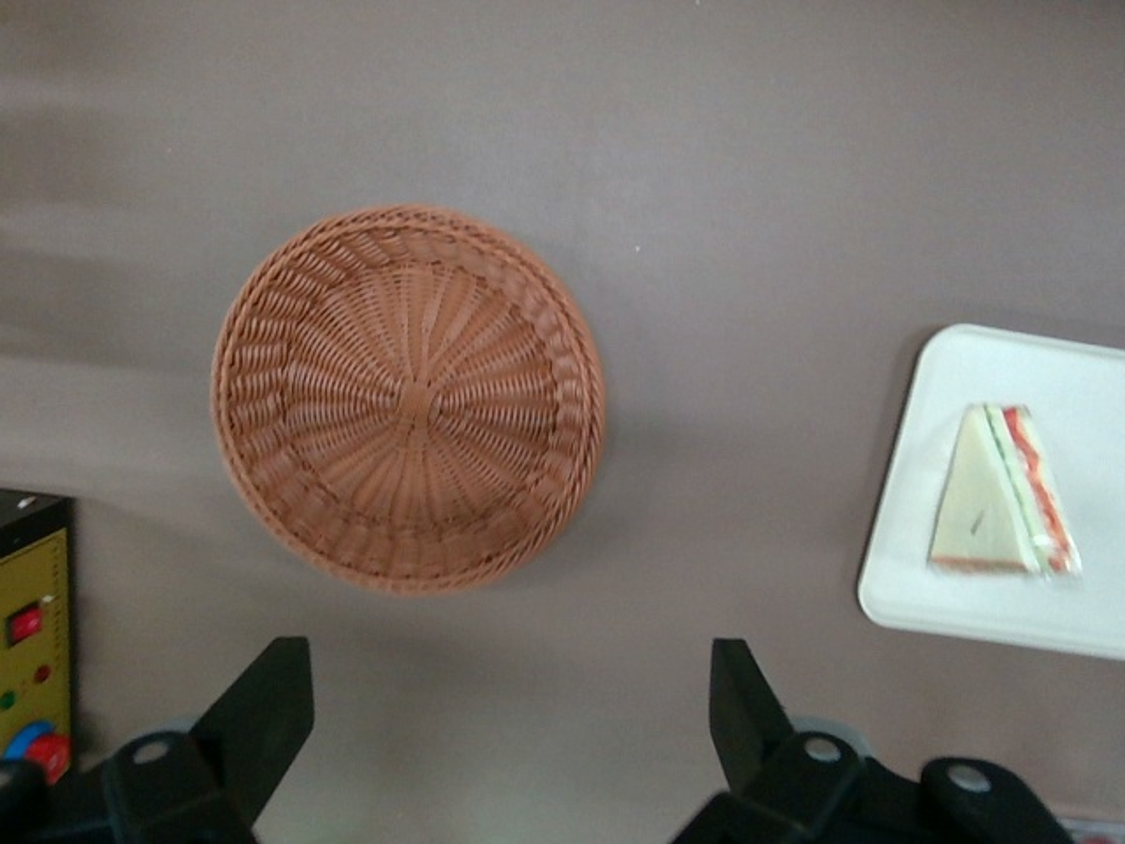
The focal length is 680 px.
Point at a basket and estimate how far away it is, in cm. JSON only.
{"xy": [408, 391], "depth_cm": 54.5}
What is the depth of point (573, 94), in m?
0.514
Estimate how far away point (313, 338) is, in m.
0.538
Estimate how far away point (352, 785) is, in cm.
63.6
